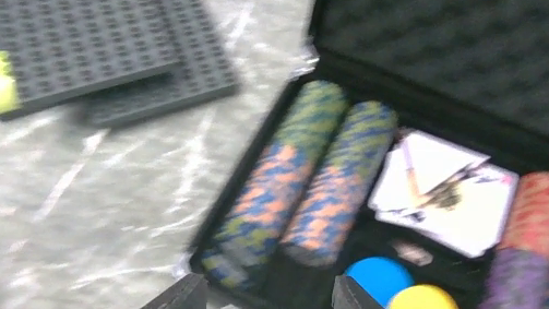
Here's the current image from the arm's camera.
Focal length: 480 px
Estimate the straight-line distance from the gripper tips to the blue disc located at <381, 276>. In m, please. 0.216
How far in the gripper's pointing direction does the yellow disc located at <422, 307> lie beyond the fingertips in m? 0.090
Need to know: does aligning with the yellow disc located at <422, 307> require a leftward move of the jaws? no
